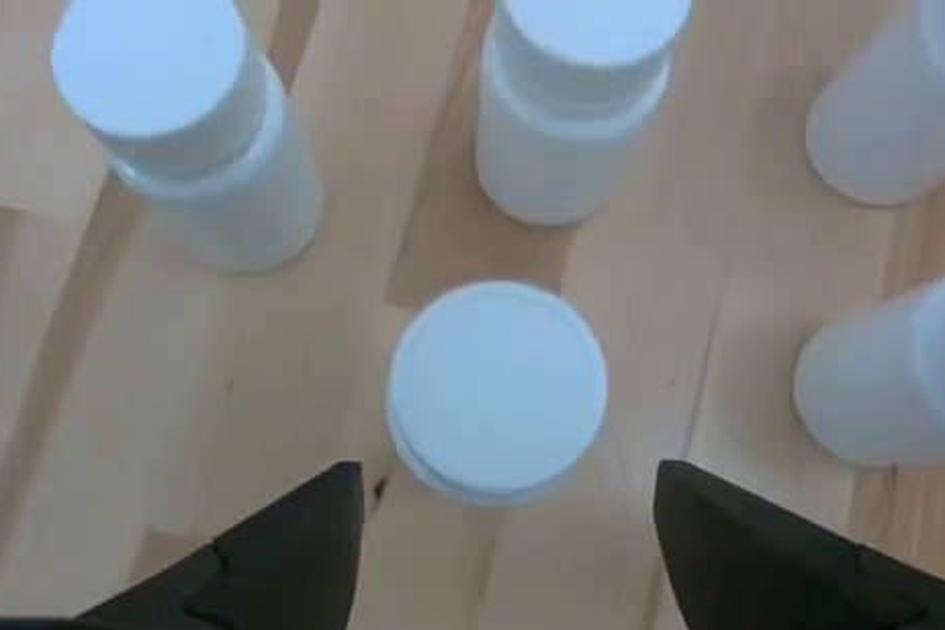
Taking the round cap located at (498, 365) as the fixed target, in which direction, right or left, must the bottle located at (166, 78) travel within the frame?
right

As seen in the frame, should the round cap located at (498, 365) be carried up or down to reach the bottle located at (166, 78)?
up

